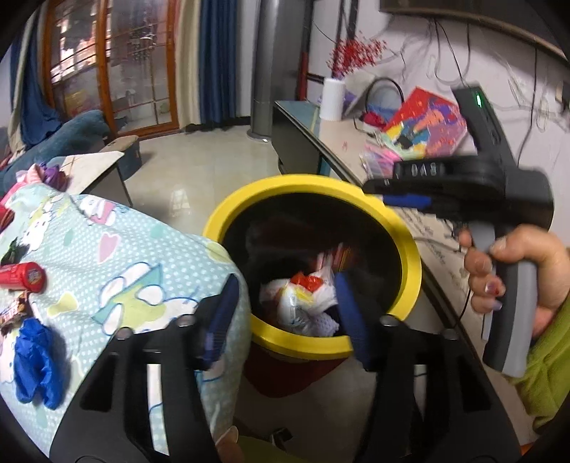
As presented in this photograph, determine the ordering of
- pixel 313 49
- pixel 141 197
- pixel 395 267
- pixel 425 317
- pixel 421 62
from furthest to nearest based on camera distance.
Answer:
pixel 313 49
pixel 141 197
pixel 421 62
pixel 425 317
pixel 395 267

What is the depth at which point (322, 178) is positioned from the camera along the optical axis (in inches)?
13.53

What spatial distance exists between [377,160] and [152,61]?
2211 millimetres

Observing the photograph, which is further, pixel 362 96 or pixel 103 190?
pixel 362 96

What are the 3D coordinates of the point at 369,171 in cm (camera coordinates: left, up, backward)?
(-21.5, 14.0, -51.7)

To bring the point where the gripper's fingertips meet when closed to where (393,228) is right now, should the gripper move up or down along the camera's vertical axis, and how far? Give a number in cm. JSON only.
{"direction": "up", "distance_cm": 3.3}

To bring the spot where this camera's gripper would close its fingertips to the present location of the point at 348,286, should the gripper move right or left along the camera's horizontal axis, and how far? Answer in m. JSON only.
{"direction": "right", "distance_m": 0.033}

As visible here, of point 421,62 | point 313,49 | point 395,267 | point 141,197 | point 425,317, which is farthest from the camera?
point 313,49

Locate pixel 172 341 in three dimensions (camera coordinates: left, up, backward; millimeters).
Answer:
(40, -41, -63)

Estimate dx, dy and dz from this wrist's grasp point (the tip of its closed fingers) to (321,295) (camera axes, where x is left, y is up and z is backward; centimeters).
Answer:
(-6.4, -8.4, -23.6)

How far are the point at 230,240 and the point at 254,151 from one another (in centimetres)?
138.3

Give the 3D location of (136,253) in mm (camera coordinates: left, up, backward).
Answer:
(121, -22, -148)

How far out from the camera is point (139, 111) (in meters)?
1.67

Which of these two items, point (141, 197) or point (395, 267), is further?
point (141, 197)

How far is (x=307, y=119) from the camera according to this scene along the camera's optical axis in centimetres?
85.0

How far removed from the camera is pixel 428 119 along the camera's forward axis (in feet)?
1.84

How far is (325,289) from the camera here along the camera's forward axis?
0.38m

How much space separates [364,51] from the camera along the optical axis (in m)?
0.62

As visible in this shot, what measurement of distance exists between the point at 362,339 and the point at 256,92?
5.818 feet

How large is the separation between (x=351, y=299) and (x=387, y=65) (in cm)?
102.4

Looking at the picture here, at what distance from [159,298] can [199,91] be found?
6.145ft

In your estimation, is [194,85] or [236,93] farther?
[236,93]

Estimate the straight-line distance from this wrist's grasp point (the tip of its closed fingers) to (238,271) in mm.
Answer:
54

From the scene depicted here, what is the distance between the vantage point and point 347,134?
75.2 cm

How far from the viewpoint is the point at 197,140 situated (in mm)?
1648

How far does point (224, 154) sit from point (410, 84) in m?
1.26

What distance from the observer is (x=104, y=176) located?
0.56m
